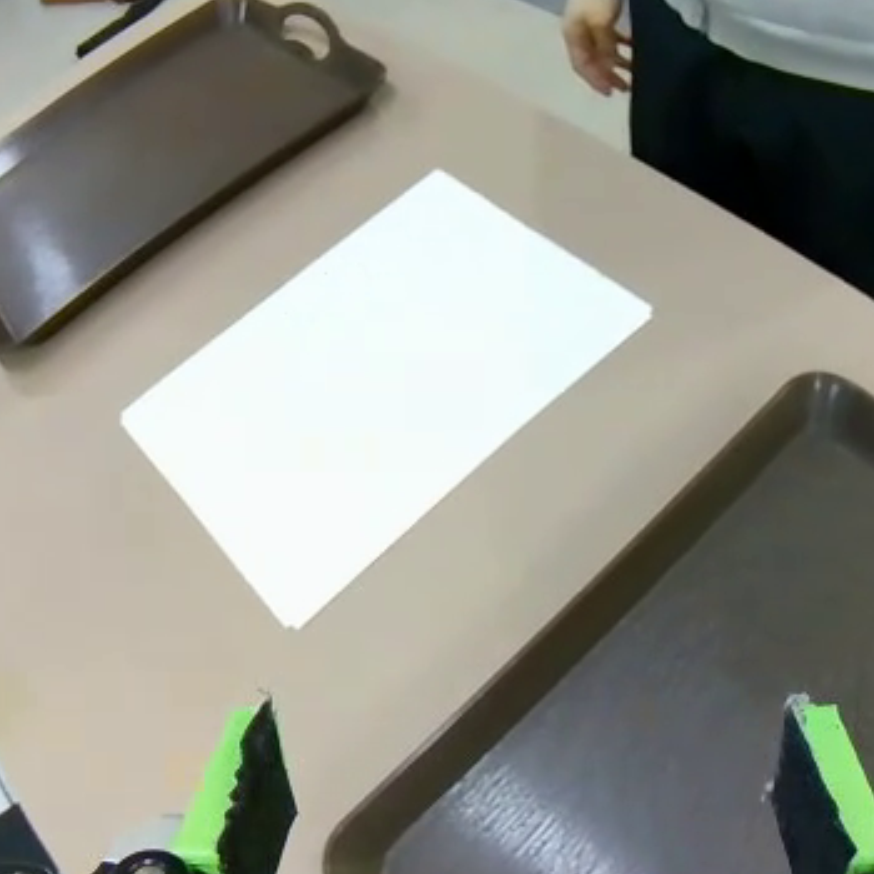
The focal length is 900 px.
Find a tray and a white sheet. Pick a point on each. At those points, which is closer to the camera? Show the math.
Tray: pixel (570, 855), depth ≈ 40.3 cm
White sheet: pixel (360, 393), depth ≈ 55.9 cm
Compare the depths: 40.3 < 55.9
Closer: tray
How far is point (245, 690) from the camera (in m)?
0.47
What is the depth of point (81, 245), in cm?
66.0
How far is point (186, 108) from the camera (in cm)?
73.5
